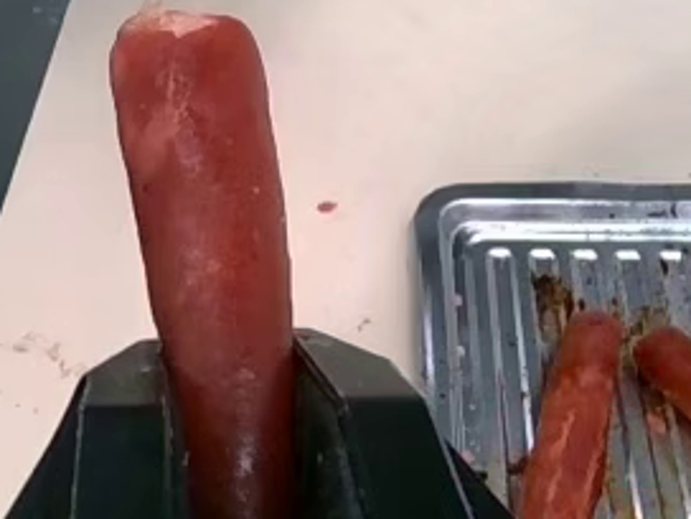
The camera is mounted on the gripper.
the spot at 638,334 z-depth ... 11.3 inches
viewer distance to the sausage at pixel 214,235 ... 3.4 inches
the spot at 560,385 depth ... 10.3 inches
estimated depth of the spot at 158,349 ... 3.6 inches
